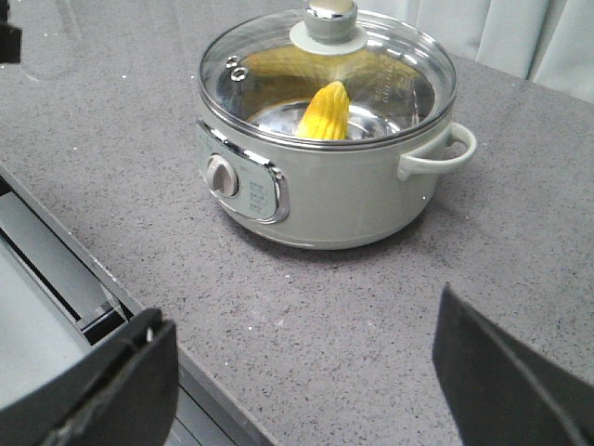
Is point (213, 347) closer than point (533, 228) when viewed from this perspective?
Yes

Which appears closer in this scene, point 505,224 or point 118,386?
point 118,386

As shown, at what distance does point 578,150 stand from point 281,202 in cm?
42.0

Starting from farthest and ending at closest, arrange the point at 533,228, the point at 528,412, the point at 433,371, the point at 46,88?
the point at 46,88 > the point at 533,228 > the point at 433,371 > the point at 528,412

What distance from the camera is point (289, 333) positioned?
38.3 centimetres

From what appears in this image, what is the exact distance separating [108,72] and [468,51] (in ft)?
1.850

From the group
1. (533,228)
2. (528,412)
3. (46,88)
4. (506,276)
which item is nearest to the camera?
(528,412)

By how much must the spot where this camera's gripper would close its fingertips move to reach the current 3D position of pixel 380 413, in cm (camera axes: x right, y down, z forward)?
(6.0, 11.5, 22.0)

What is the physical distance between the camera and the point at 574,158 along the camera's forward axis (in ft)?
1.845

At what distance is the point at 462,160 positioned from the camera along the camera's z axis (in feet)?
1.166

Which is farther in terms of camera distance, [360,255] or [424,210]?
[424,210]

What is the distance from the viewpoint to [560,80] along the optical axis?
670 mm

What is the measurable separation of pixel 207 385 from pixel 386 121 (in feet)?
1.048

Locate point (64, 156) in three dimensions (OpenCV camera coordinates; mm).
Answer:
(-274, -66, 549)

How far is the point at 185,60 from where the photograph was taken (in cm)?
73.0

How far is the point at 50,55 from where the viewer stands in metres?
0.736

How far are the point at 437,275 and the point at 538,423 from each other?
1.224ft

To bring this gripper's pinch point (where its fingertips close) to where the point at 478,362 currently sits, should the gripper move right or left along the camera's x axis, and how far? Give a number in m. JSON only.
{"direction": "right", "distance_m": 0.033}

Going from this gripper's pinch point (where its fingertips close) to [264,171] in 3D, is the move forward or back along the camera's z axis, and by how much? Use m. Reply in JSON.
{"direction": "forward", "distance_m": 0.245}

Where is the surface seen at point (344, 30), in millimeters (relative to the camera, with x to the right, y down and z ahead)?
(43, -154, 390)

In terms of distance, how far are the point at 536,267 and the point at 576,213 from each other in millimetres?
102

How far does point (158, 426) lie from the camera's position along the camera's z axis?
10.3 cm

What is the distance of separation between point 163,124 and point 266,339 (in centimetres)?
34.6

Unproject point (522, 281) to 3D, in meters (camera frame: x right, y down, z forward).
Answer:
(0.210, 0.064, 0.425)

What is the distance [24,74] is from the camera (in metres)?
0.690

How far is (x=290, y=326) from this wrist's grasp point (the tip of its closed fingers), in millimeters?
279

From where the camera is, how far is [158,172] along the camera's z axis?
531 mm
